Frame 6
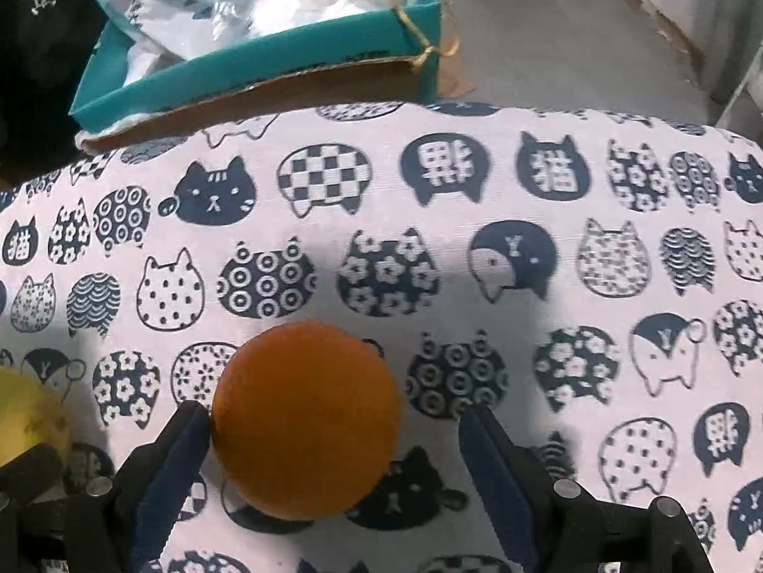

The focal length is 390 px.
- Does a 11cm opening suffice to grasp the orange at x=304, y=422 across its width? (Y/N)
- Y
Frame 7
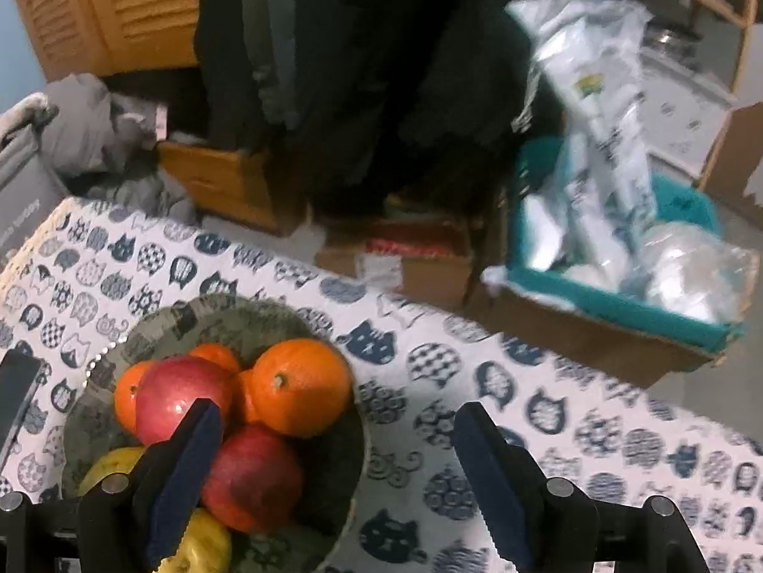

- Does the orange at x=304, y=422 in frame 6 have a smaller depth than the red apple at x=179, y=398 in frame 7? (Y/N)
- Y
